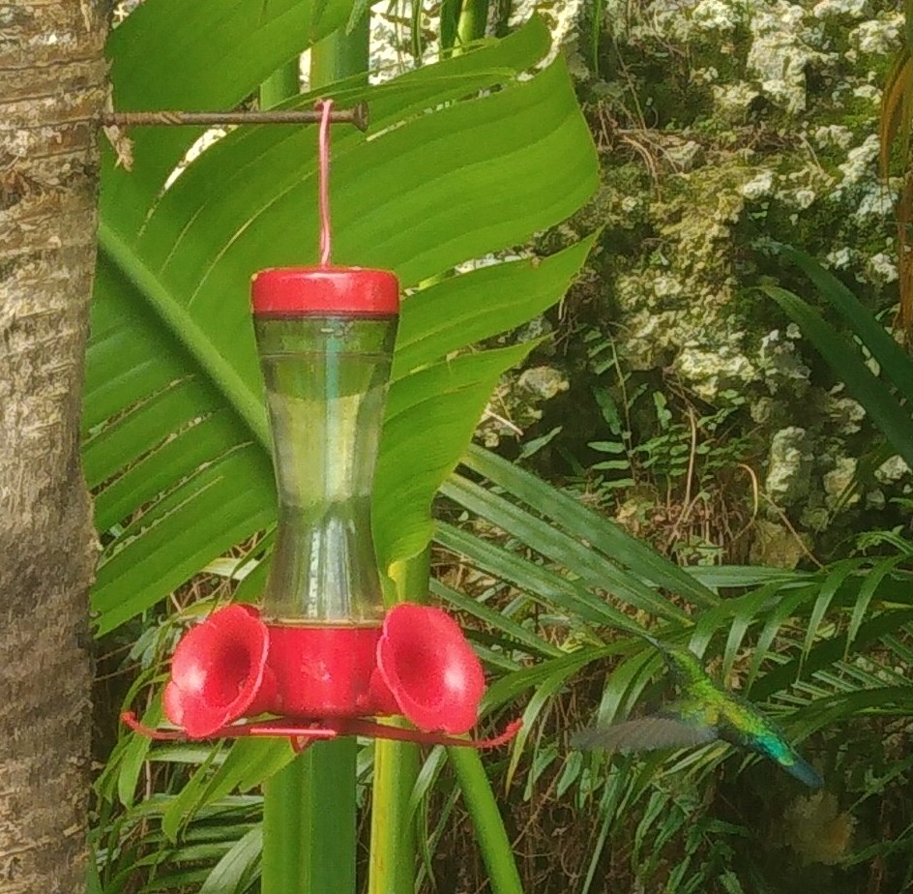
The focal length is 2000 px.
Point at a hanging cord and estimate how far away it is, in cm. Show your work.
Position in the image: (324, 181)
Opposite edges: (324, 100), (324, 266)
Span in the image = 266 - 100 = 166 px
Physical span: about 6.6 cm
Distance from the camera = focal length * physical span / span in the image = 2000 * 6.6 / 166 = 79.5 cm
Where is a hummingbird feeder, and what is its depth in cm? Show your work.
Position in the image: (326, 546)
Opposite edges: (326, 101), (326, 734)
Span in the image = 734 - 101 = 633 px
Physical span: about 25.5 cm
Distance from the camera = focal length * physical span / span in the image = 2000 * 25.5 / 633 = 80.6 cm
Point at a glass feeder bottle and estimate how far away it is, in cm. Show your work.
Position in the image: (324, 435)
Opposite edges: (324, 624), (327, 267)
Span in the image = sqrt((327 - 324)^2 + (624 - 267)^2) = 357 px
Physical span: about 15.2 cm
Distance from the camera = focal length * physical span / span in the image = 2000 * 15.2 / 357 = 85.2 cm
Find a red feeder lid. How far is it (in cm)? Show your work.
Position in the image: (324, 292)
Opposite edges: (250, 290), (397, 292)
Span in the image = sqrt((397 - 250)^2 + (292 - 290)^2) = 147 px
Physical span: about 5.6 cm
Distance from the camera = focal length * physical span / span in the image = 2000 * 5.6 / 147 = 76.2 cm
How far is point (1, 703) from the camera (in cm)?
83.6
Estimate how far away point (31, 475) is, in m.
0.842
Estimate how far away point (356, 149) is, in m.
1.002
